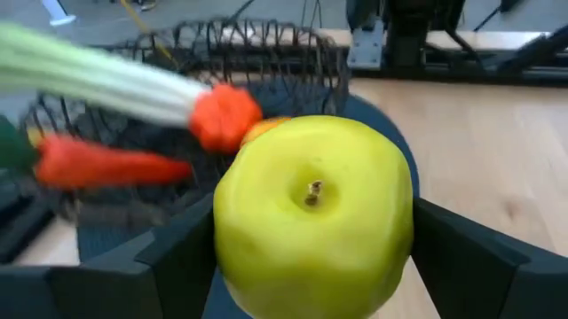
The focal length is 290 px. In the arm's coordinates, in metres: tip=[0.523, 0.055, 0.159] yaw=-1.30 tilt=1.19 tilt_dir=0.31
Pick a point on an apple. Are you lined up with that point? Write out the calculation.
Apple: at (312, 213)
Going straight down, the gripper lands at: (312, 212)
Error right in the picture ≈ 0.000 m
Error up in the picture ≈ -0.020 m
Picture right, in the arm's axes = (cos(yaw), sin(yaw)) = (cos(-1.30), sin(-1.30)) = (0.267, -0.964)
Picture up, in the arm's axes = (-sin(yaw), cos(yaw)) = (0.964, 0.267)
Move = error right · picture right + error up · picture up = 0.000 · (0.267, -0.964) + (-0.020) · (0.964, 0.267) = (-0.019, -0.005) m
Target = tip + move = (0.523, 0.055) + (-0.019, -0.005) = (0.504, 0.050) m
Length of the move = √((-0.019)² + (-0.005)²) = 0.01965 m
Lined up (within 0.02 m)? 0.01965 < 0.02, so yes
